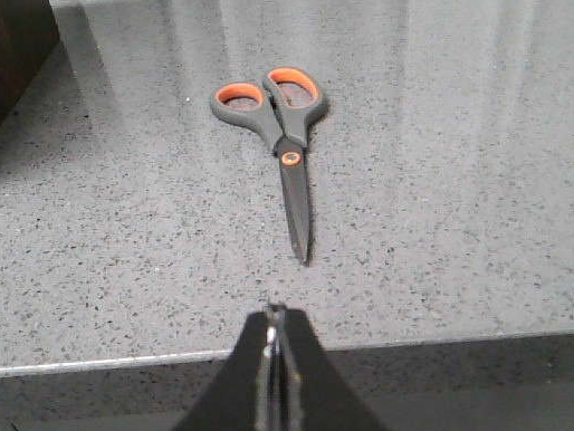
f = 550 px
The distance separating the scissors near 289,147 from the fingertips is 229mm.
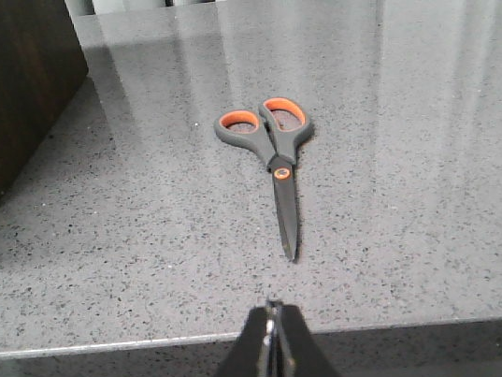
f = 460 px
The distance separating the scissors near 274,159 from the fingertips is 237mm.
